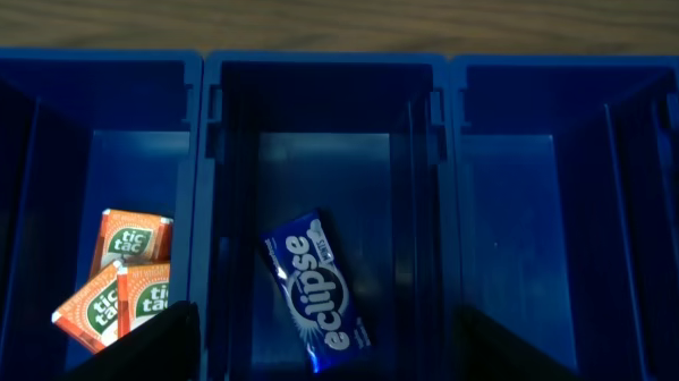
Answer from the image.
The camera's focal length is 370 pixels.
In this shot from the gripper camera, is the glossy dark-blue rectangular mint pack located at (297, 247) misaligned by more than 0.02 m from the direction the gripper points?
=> Yes.
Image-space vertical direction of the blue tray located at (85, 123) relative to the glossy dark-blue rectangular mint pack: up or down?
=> Up.
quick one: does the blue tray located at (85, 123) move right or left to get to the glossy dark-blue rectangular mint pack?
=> Right.
